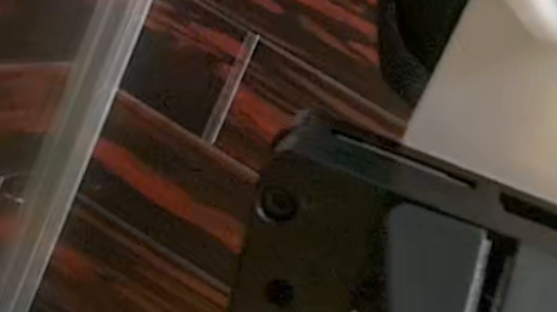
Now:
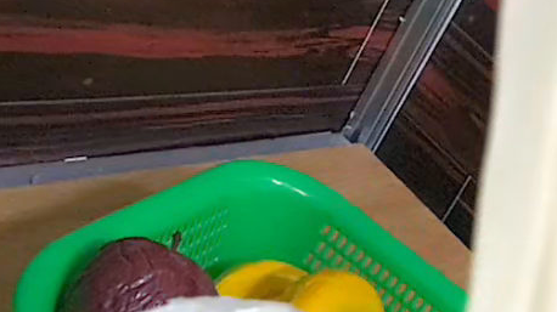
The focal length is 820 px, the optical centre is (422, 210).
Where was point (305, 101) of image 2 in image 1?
out of view
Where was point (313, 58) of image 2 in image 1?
out of view
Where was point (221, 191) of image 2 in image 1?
out of view
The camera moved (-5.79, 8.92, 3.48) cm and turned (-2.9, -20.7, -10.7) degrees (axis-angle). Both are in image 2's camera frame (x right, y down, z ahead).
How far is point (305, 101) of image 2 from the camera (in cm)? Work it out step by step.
Same point in image 1: out of view, so can't triangulate
Depth ≈ 82.7 cm
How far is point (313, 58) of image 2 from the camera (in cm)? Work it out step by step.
Same point in image 1: out of view, so can't triangulate
Depth ≈ 78.6 cm
